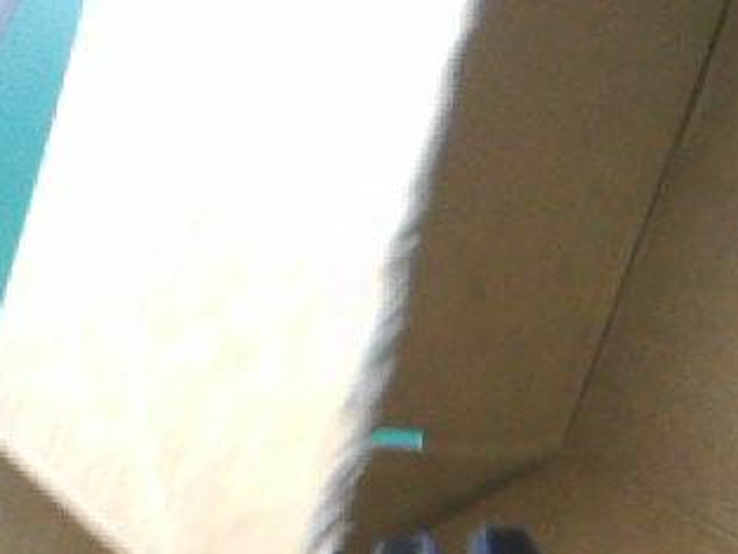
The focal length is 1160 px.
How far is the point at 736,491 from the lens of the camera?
30.7 cm

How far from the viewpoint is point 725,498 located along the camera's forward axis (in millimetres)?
309

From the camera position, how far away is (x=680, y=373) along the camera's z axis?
321 mm

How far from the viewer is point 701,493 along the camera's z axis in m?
0.313

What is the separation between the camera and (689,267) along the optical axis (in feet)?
1.056
